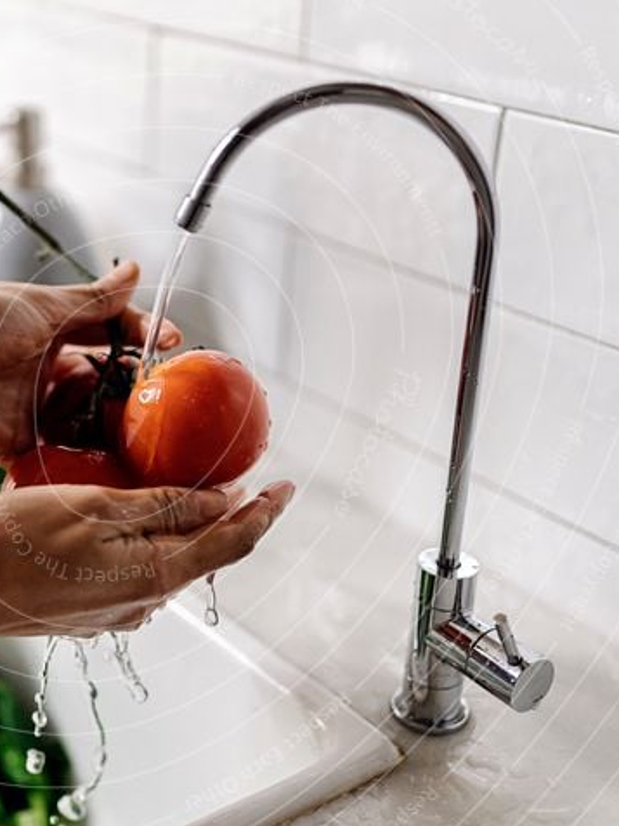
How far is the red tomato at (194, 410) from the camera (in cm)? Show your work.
Endpoints: (120, 421), (270, 421)
True size: about 5.3 cm
Size in pixels = 270 - 120 = 150 px
Focal length: about 1230 px
Distance from the camera = focal length * true size / size in pixels = 1230 * 5.3 / 150 = 43.5 cm
